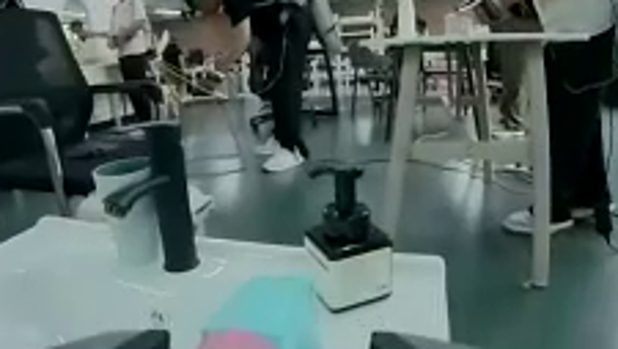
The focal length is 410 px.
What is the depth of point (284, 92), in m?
2.445
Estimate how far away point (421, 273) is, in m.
0.420
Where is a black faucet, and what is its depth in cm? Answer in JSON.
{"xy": [166, 179], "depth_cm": 45.0}
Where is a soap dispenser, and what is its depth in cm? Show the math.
Location: (355, 254)
Edges: (333, 165), (360, 303)
Apparent span = sqrt((360 - 333)^2 + (303 - 165)^2) = 141 px
True span ≈ 13.6 cm
Depth = focal length * true span / apparent span = 410 * 13.6 / 141 = 39.5 cm
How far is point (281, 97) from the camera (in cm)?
245.6
